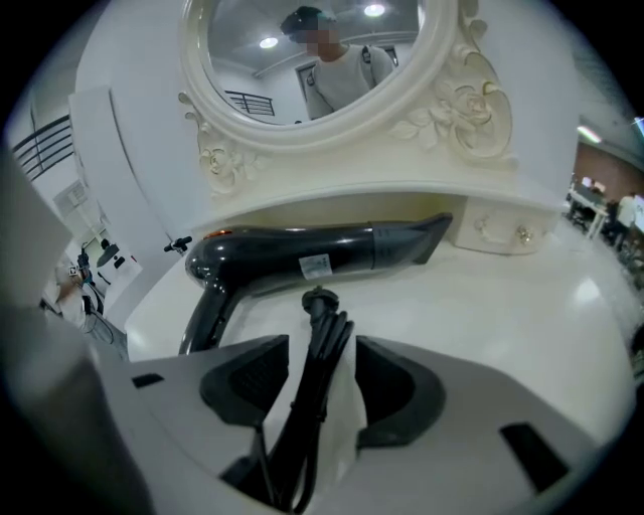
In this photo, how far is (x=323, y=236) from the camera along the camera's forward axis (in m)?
0.128

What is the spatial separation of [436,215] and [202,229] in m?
0.398

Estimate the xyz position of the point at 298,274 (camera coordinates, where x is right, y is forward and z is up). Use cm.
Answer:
(-2.3, 13.7, -1.4)

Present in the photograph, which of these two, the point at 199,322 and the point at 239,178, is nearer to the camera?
the point at 199,322

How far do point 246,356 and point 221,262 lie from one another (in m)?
0.092

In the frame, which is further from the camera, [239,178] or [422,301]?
[239,178]

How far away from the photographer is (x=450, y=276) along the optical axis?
0.468ft

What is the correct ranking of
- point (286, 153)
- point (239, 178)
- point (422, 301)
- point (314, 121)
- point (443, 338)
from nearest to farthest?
point (443, 338) < point (422, 301) < point (314, 121) < point (286, 153) < point (239, 178)

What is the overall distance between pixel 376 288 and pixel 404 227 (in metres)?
0.071

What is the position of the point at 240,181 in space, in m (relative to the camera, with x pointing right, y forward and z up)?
(-0.194, 0.312, 0.183)

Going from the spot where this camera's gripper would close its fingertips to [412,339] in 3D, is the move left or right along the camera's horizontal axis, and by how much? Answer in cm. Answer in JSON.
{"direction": "right", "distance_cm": 8.4}

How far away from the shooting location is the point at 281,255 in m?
0.129

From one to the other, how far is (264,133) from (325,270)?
0.278 m

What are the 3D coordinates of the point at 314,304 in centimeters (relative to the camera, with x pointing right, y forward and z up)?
(-0.7, 11.7, -3.6)

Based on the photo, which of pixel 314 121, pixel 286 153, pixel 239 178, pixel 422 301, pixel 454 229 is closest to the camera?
pixel 422 301

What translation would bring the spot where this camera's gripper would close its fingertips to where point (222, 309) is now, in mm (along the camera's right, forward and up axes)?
(-83, 12, 8)

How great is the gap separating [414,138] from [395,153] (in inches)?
1.51

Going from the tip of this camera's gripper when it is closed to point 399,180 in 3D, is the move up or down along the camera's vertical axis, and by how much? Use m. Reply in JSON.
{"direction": "up", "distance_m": 0.136}

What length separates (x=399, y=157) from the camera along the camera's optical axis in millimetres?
205

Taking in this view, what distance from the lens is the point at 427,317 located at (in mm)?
121

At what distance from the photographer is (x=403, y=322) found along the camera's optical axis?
0.125 metres

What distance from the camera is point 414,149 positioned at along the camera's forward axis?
190 mm

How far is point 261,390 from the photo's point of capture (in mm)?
60

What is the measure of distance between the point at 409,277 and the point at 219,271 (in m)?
0.194

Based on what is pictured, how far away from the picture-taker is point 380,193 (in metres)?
0.155

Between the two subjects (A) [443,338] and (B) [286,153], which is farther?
(B) [286,153]

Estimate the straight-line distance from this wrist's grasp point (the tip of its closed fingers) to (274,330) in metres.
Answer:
0.063
